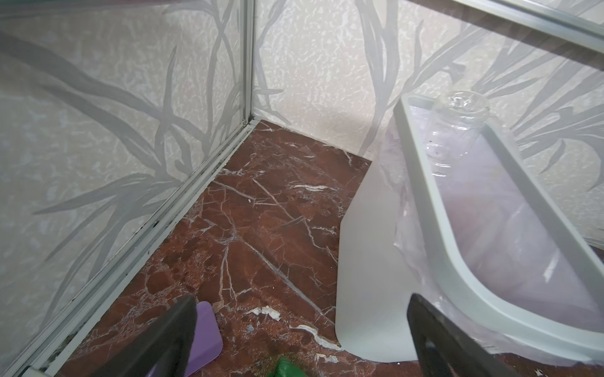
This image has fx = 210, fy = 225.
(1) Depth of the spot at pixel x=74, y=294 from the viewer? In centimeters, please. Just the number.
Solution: 34.2
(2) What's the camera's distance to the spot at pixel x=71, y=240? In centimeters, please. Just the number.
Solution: 31.2
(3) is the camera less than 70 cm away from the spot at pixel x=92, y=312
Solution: Yes
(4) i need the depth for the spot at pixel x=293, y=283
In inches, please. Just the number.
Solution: 14.9
